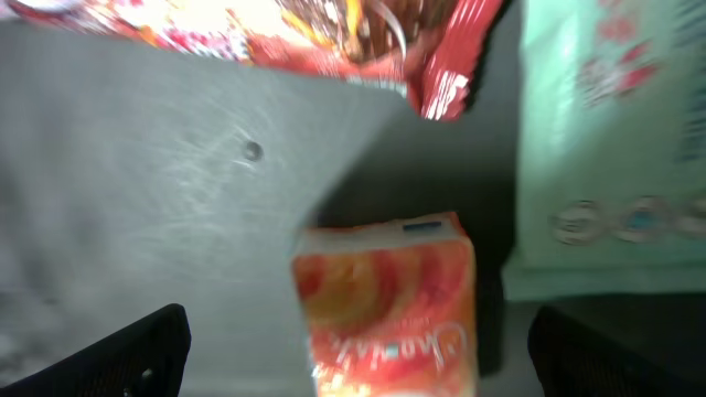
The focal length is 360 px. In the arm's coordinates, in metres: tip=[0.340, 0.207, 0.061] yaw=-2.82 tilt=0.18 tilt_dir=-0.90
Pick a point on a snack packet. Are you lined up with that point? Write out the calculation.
Snack packet: at (386, 275)
Going straight down, the gripper lands at: (354, 301)
Error right in the picture ~ 0.009 m
Error up in the picture ~ 0.009 m
Picture right, in the arm's axes = (cos(yaw), sin(yaw)) = (cos(-2.82), sin(-2.82)) = (-0.949, -0.316)
Picture up, in the arm's axes = (-sin(yaw), cos(yaw)) = (0.316, -0.949)
Move = error right * picture right + error up * picture up = 0.009 * (-0.949, -0.316) + 0.009 * (0.316, -0.949) = (-0.006, -0.011) m
New position = tip + move = (0.340, 0.207) + (-0.006, -0.011) = (0.334, 0.196) m
Distance to move = sqrt((-0.006)**2 + (-0.011)**2) = 0.013 m
Lined up (within 0.02 m)? 0.013 < 0.02, so yes
